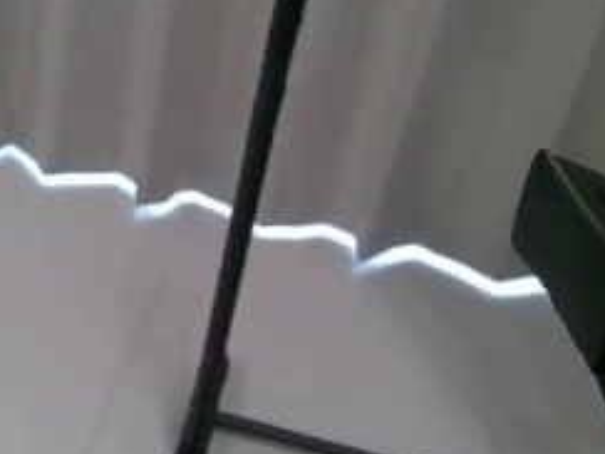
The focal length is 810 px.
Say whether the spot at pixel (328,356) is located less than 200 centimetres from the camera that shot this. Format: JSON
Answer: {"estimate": true}
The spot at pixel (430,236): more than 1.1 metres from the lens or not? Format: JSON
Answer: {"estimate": true}
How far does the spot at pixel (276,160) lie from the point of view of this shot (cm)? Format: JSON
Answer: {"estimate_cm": 146.3}
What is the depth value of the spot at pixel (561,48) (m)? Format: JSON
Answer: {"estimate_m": 1.351}
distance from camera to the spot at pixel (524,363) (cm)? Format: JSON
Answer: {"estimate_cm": 136.7}
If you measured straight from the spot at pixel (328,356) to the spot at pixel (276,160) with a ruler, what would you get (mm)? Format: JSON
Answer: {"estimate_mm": 385}
